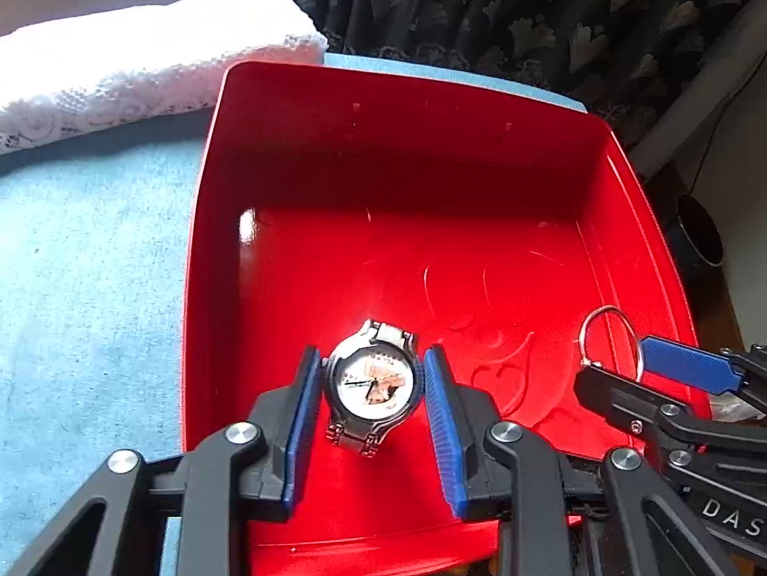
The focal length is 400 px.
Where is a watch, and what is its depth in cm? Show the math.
Location: (374, 376)
Endpoints: (325, 369), (417, 405)
Apparent size = √((417 - 325)² + (405 - 369)²) = 99 px
Real size ≈ 2.9 cm
Distance = focal length · real size / apparent size = 400 · 2.9 / 99 = 11.7 cm
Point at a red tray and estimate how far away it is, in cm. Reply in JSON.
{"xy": [476, 219], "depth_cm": 25.6}
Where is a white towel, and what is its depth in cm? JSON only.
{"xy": [46, 83], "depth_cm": 18.6}
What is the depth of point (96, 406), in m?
0.15
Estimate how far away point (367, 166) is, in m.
0.26
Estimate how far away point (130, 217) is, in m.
0.20
